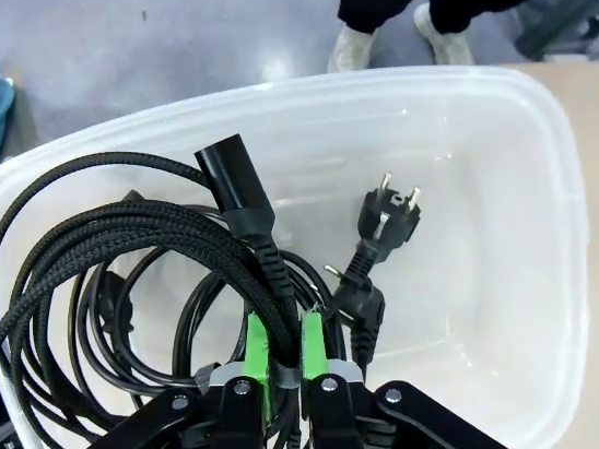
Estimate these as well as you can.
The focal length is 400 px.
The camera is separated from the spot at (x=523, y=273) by 8.3in.
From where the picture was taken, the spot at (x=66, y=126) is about 46.5in away.
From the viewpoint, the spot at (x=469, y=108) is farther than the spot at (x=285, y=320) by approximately 2.1in.
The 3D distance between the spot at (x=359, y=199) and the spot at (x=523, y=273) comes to 4.7in.
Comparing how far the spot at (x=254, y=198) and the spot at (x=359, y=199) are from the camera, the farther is the spot at (x=359, y=199).
